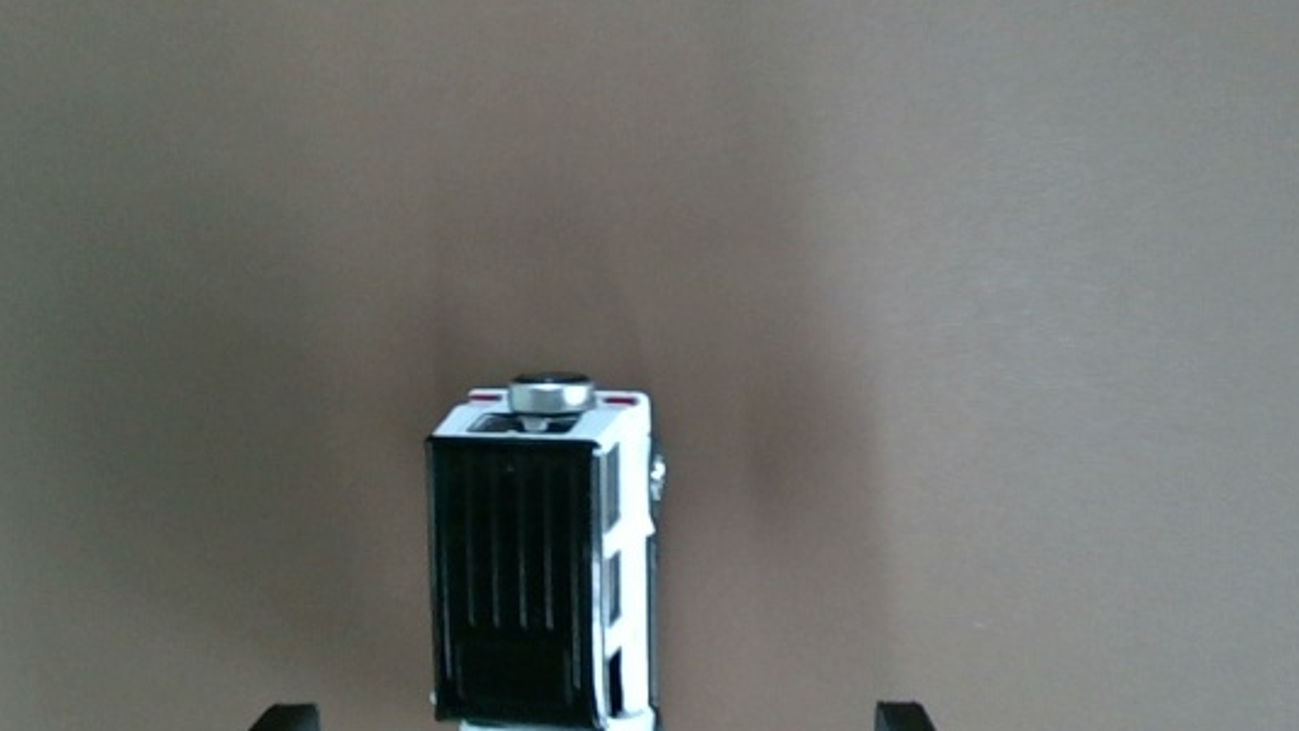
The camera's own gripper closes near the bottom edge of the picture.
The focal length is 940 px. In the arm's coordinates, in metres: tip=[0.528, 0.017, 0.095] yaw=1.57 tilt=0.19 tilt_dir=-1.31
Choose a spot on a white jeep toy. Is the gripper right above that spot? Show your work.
White jeep toy: at (542, 615)
Spot straight below the gripper: (687, 538)
Error right in the image ~ -0.027 m
Error up in the image ~ -0.004 m
Image right, in the arm's axes = (cos(yaw), sin(yaw)) = (cos(1.57), sin(1.57)) = (0.001, 1.000)
Image up, in the arm's axes = (-sin(yaw), cos(yaw)) = (-1.000, 0.001)
Move = error right * image right + error up * image up = -0.027 * (0.001, 1.000) + (-0.004) * (-1.000, 0.001) = (0.004, -0.027) m
Goal = tip + move = (0.528, 0.017) + (0.004, -0.027) = (0.532, -0.010) m
Length of the move = sqrt(0.004**2 + (-0.027)**2) = 0.027 m
Lined up (within 0.02 m)? 0.027 >= 0.02, so no
